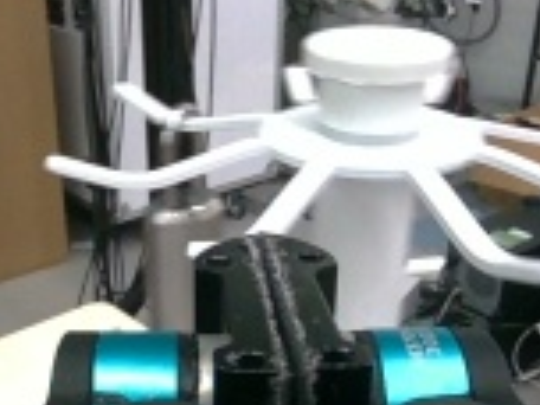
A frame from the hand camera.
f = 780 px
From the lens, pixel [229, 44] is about 2.72 m away.
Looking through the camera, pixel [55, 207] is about 2.41 m away.
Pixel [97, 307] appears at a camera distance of 0.95 m.
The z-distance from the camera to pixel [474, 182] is 3.11 m.
